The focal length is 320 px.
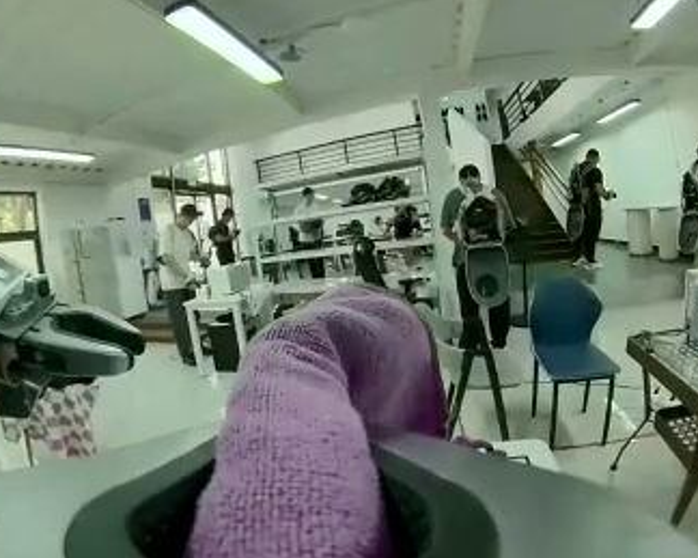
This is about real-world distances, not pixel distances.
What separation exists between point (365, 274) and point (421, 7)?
8.127ft

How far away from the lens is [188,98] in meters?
3.071

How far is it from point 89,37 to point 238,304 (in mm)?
2660

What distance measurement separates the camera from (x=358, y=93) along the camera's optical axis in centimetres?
374.1

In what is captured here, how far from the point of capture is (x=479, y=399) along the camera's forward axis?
2318 millimetres

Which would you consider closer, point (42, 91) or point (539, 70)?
point (42, 91)

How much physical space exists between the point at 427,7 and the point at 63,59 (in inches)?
124.81

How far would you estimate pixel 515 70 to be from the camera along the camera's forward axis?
11.062ft

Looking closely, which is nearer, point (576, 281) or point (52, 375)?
point (52, 375)

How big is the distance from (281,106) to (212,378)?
3.388m

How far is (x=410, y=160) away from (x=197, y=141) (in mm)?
3102

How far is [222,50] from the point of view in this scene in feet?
6.116

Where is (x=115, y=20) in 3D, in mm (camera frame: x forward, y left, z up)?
(1560, 1608, 1899)

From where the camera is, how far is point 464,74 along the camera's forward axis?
3.490 meters

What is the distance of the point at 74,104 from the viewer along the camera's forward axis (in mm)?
2403

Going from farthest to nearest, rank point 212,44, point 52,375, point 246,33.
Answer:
point 246,33 > point 212,44 > point 52,375

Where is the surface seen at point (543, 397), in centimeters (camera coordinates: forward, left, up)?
(217.9, -140.1, -83.4)

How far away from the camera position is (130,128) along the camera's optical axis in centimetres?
339.5

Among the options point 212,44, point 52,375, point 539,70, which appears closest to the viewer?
point 52,375

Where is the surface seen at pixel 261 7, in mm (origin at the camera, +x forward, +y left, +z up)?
(1977, 582, 2095)

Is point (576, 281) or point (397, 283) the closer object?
point (576, 281)

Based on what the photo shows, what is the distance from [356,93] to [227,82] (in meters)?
1.607

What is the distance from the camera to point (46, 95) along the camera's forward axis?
80.45 inches
